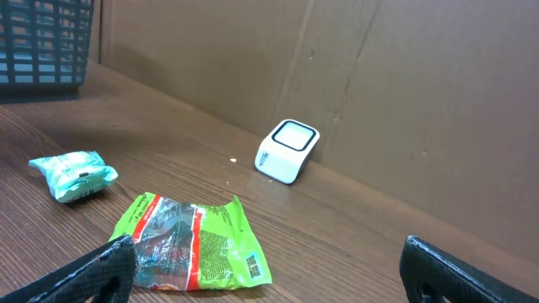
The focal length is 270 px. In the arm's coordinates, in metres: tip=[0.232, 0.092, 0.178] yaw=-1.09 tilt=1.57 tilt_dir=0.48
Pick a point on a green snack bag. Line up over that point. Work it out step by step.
Green snack bag: pixel (197, 247)
Where the gripper would land: below the image
Error right in the image ~ -0.034 m
Error up in the image ~ 0.149 m
Image right, in the arm's axes = (cos(yaw), sin(yaw)) = (cos(-1.09), sin(-1.09)) = (0.462, -0.887)
Image up, in the arm's axes = (-sin(yaw), cos(yaw)) = (0.887, 0.462)
Move = error right * image right + error up * image up = -0.034 * (0.462, -0.887) + 0.149 * (0.887, 0.462) = (0.116, 0.099) m
Goal = tip + move = (0.232, 0.092) + (0.116, 0.099) = (0.348, 0.191) m
Distance to move = sqrt(0.116**2 + 0.099**2) = 0.153 m
Already lined up (within 0.02 m)? 0.153 >= 0.02, so no
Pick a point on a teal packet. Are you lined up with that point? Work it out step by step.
Teal packet: pixel (77, 172)
Where the gripper would land: below the image
Error right in the image ~ -0.197 m
Error up in the image ~ 0.211 m
Image right, in the arm's axes = (cos(yaw), sin(yaw)) = (cos(-1.09), sin(-1.09)) = (0.462, -0.887)
Image up, in the arm's axes = (-sin(yaw), cos(yaw)) = (0.887, 0.462)
Move = error right * image right + error up * image up = -0.197 * (0.462, -0.887) + 0.211 * (0.887, 0.462) = (0.096, 0.272) m
Goal = tip + move = (0.232, 0.092) + (0.096, 0.272) = (0.328, 0.364) m
Distance to move = sqrt(0.096**2 + 0.272**2) = 0.288 m
Lined up (within 0.02 m)? 0.288 >= 0.02, so no
